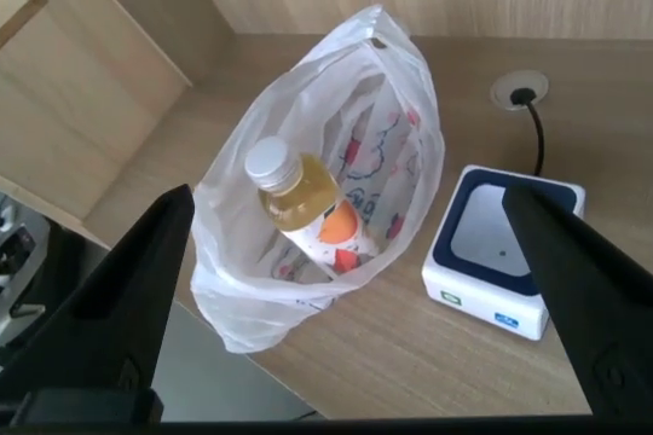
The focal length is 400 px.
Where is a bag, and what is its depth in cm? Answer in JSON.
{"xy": [231, 301], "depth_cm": 38.6}
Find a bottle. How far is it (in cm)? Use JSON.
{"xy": [296, 192], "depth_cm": 29.3}
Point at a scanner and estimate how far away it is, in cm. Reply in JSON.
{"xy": [497, 261], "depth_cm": 29.9}
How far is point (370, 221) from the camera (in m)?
0.433
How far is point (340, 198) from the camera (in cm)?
31.9
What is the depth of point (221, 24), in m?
0.749
